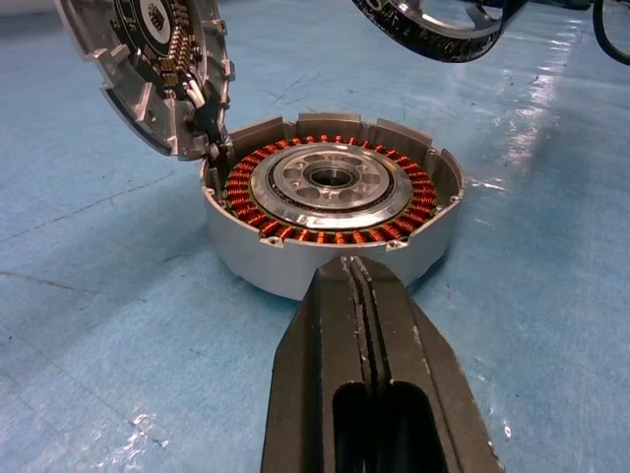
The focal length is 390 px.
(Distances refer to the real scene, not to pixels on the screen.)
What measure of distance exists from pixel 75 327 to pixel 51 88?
0.861ft

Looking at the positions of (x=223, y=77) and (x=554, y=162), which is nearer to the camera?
(x=223, y=77)

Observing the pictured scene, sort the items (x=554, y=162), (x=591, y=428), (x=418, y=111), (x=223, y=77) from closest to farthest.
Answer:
1. (x=591, y=428)
2. (x=223, y=77)
3. (x=554, y=162)
4. (x=418, y=111)

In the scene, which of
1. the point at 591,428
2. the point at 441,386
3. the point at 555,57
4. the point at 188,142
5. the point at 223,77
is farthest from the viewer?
the point at 555,57

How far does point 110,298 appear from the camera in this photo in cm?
13.3

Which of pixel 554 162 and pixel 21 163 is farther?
pixel 554 162

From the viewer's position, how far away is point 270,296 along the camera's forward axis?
13.7cm

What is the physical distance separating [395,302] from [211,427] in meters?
0.06

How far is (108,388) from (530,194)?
0.20 metres

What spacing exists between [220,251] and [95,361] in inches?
1.94

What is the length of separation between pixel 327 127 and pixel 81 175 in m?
0.13

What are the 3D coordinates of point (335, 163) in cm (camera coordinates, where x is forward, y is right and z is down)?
(15.8, 0.8, -3.2)

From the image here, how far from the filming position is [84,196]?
0.18 metres

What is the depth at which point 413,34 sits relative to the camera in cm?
14.7

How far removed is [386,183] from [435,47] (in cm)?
5.8

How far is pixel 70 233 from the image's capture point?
16.0cm

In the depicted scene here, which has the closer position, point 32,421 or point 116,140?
point 32,421

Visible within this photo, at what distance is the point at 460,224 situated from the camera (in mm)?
173

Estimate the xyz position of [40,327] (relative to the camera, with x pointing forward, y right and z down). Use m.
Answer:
(0.123, -0.088, 0.028)

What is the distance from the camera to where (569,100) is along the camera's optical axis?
31.2 centimetres

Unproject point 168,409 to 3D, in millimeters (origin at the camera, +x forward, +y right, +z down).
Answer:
(104, -39, 45)

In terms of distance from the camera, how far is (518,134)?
0.831ft

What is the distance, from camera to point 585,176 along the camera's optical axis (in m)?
0.21
